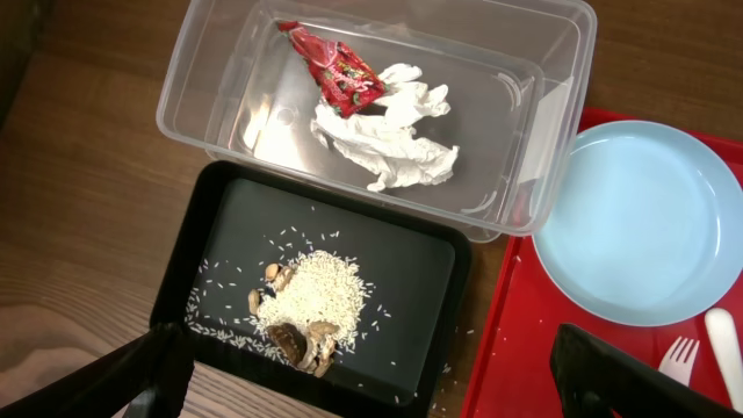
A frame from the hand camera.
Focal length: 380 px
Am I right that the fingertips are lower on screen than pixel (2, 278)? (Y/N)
Y

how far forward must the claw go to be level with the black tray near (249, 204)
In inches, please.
about 11.2 in

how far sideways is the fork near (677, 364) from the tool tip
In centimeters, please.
right 27.3 cm

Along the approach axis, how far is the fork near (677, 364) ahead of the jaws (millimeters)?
about 169 mm

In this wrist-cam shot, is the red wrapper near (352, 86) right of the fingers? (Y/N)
N

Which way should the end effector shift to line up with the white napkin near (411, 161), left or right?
right

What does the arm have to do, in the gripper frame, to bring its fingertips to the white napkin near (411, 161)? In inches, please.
right 1.4 in / down 1.6 in / forward 10.4 in

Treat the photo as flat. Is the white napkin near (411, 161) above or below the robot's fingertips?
above

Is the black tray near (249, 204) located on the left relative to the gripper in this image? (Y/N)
Y

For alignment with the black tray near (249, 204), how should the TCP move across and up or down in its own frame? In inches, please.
left 5.0 in / down 3.8 in

